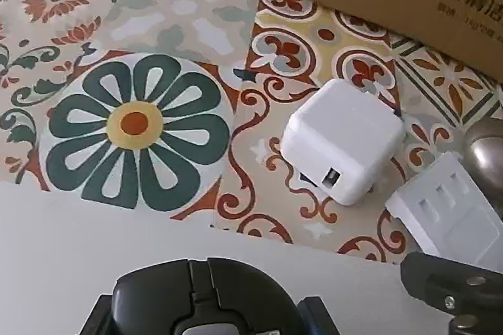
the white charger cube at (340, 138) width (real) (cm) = 4.2
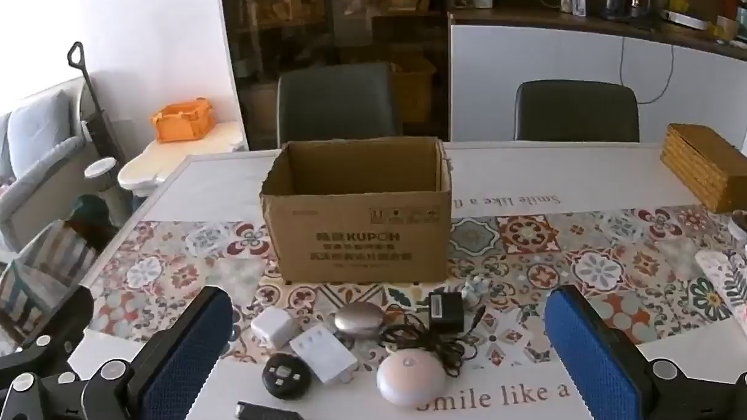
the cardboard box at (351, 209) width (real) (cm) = 22.9
